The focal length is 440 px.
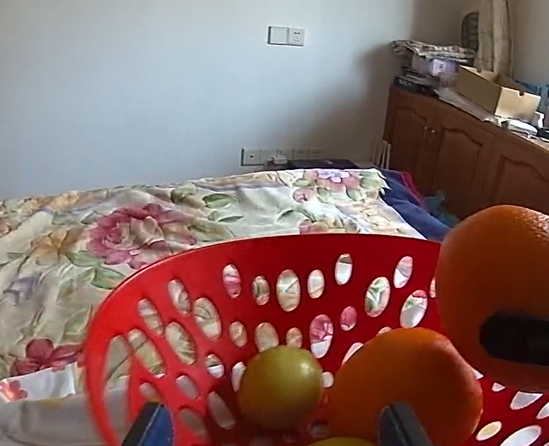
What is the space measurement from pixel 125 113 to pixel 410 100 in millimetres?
1319

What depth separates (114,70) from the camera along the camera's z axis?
171.6cm

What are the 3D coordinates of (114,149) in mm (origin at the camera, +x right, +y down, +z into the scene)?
(-719, -355, 1871)

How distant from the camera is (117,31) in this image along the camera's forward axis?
5.391 ft

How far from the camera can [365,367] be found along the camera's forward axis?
209 mm

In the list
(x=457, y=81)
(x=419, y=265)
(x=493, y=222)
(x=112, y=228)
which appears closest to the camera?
(x=493, y=222)

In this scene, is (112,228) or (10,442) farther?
(112,228)

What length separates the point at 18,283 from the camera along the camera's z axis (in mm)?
788

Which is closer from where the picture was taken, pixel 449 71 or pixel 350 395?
pixel 350 395

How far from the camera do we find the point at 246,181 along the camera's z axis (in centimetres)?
128.8

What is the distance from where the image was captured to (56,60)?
1.602 metres

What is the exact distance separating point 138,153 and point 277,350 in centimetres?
182.7

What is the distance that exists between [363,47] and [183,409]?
210.1 centimetres

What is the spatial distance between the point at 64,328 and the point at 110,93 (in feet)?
4.439

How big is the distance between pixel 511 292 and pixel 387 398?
0.265 feet

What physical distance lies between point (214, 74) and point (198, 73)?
74 mm

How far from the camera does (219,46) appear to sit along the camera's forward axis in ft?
5.955

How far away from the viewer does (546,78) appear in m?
1.613

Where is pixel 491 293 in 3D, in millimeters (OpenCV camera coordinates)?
(86, 25, 156)

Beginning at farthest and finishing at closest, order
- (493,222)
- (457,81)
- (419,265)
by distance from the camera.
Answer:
1. (457,81)
2. (419,265)
3. (493,222)

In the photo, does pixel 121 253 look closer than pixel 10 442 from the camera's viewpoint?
No

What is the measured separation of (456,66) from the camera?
1834 millimetres

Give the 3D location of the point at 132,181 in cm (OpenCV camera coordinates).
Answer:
(-66.5, -21.0, 197.4)
